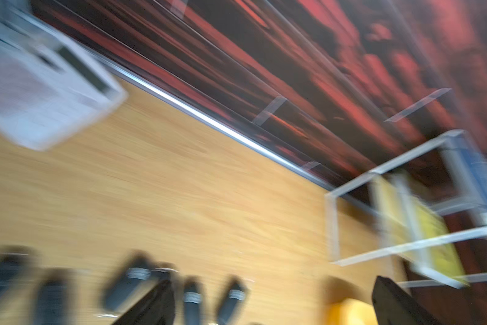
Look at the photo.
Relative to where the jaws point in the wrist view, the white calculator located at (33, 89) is 52mm up.
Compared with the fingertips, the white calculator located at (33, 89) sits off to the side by 334mm left.
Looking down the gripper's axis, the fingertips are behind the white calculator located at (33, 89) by 245mm.
